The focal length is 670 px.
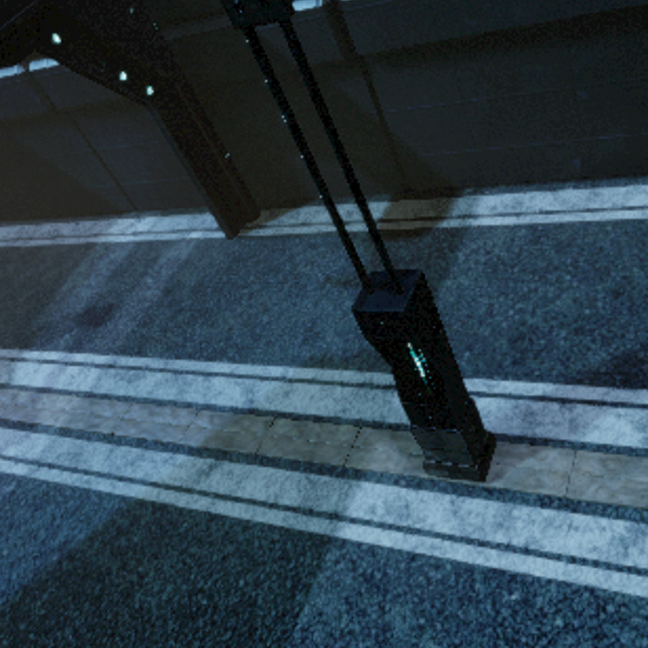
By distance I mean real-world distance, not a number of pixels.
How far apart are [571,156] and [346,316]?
12.5ft

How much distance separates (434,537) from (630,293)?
3735 millimetres

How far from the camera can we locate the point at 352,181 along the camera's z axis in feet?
15.2

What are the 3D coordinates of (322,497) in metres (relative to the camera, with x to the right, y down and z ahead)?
(0.01, 1.95, 7.33)

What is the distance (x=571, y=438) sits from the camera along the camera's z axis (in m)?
6.61

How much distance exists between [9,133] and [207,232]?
15.0 feet

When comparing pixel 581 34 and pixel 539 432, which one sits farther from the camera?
pixel 581 34

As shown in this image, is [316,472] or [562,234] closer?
[316,472]

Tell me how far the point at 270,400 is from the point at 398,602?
347 centimetres

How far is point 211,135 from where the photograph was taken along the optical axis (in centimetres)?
1129

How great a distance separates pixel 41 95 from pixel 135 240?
2767 mm

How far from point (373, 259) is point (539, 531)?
16.9ft

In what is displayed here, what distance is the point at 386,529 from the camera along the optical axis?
6709mm

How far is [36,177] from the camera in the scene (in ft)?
48.6

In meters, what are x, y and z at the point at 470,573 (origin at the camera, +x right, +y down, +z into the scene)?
(1.38, 2.35, 5.99)

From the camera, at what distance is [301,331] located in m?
9.56

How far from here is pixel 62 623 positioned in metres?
7.55

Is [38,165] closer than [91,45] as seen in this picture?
No

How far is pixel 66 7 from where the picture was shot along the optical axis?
30.2ft

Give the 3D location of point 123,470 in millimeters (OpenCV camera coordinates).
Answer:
(-2572, 1954, 8967)

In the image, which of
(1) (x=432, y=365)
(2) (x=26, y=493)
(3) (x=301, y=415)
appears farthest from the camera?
(2) (x=26, y=493)

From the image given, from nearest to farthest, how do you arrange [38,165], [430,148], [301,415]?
[301,415] < [430,148] < [38,165]

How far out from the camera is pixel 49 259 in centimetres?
1433
